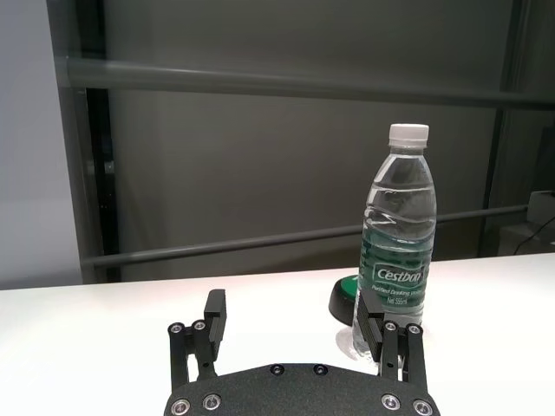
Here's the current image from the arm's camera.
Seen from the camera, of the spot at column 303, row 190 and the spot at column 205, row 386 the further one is the spot at column 303, row 190.
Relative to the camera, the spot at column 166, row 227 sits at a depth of 890 millimetres.
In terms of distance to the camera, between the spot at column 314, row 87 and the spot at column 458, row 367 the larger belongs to the spot at column 314, row 87.
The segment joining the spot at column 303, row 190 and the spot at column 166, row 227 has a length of 401 millimetres.
